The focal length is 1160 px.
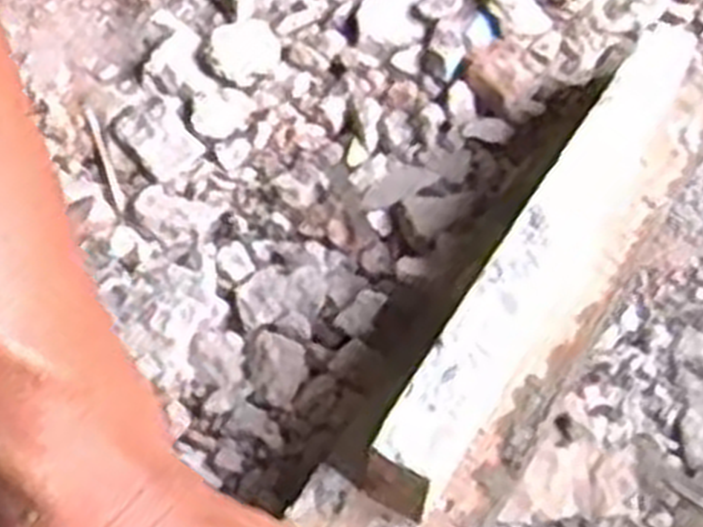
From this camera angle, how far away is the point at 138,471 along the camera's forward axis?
0.889ft

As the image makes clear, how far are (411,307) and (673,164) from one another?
0.205m

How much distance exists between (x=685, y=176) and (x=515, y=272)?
19.7cm

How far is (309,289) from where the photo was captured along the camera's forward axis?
743 mm

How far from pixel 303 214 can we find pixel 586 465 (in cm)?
27.0

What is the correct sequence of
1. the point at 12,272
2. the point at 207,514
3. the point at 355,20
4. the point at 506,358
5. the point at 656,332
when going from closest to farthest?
the point at 12,272 < the point at 207,514 < the point at 506,358 < the point at 656,332 < the point at 355,20

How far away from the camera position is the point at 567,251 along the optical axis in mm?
673

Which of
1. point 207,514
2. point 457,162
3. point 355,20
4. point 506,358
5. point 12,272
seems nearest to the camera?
point 12,272

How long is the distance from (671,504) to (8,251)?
18.09 inches

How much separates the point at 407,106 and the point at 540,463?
1.028ft

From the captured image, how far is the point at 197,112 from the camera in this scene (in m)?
0.864

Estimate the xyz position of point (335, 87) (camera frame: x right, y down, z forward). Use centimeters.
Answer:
(-1.2, -13.2, 88.0)

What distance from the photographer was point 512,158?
0.802m

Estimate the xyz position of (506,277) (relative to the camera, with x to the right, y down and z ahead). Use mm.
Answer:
(86, 8, 634)

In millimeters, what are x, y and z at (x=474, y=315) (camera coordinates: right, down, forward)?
(66, 28, 619)

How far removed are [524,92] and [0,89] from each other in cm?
63.1

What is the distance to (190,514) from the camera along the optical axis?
0.277 meters

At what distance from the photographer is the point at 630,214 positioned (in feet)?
2.384

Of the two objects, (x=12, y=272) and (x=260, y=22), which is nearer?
(x=12, y=272)

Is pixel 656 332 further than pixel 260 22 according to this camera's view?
No

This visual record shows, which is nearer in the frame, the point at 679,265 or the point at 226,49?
the point at 679,265

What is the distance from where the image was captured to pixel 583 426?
0.650 metres

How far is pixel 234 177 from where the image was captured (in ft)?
2.740
